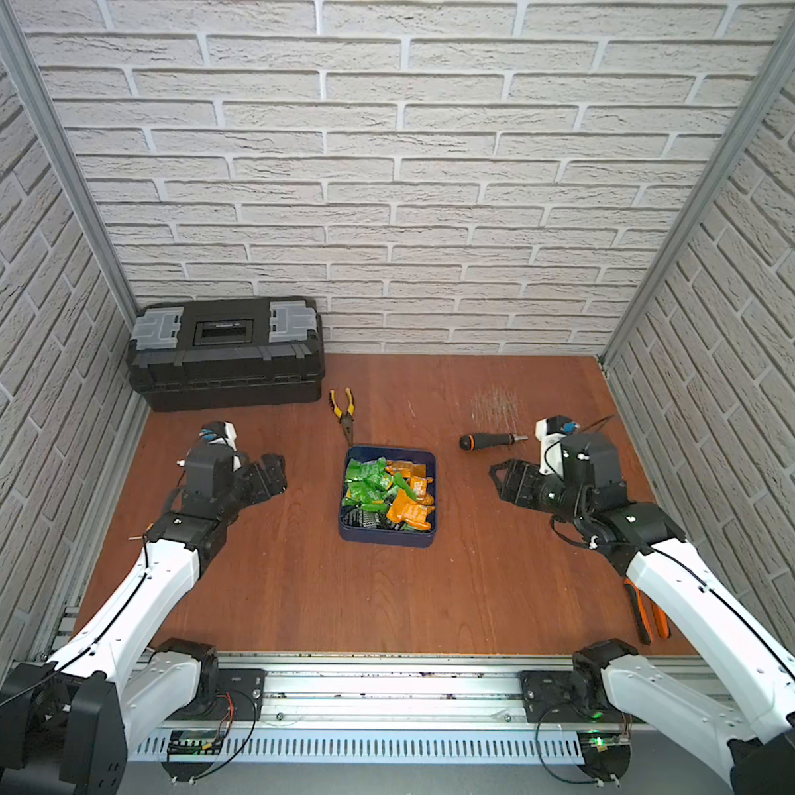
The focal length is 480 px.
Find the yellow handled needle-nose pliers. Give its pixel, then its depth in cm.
(346, 419), 109.2 cm
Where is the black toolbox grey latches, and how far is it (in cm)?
(233, 353), 99.6 cm
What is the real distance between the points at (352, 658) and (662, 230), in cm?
103.9
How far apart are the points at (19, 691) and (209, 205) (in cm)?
85.0
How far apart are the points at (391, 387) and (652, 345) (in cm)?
60.2
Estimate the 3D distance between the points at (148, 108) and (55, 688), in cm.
86.0
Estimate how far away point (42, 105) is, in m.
0.800
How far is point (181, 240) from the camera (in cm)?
102.2
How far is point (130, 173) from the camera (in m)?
0.910
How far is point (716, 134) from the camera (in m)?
0.855
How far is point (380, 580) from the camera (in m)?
0.875
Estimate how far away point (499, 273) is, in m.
1.090
